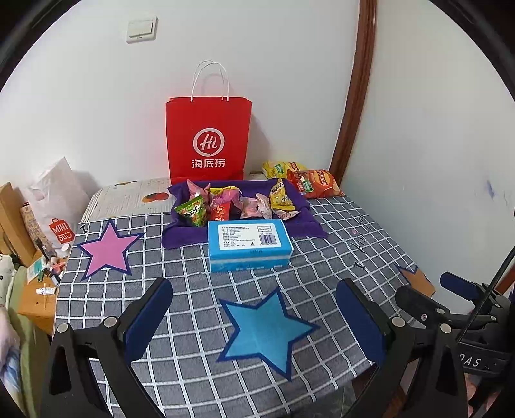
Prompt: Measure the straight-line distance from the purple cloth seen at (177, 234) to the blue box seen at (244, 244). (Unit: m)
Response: 0.147 metres

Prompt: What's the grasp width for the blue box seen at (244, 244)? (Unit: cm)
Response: 9.9 centimetres

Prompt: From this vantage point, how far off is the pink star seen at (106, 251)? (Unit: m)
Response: 0.352 metres

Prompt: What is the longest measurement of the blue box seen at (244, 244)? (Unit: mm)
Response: 154 millimetres

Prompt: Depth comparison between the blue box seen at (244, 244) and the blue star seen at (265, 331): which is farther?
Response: the blue box

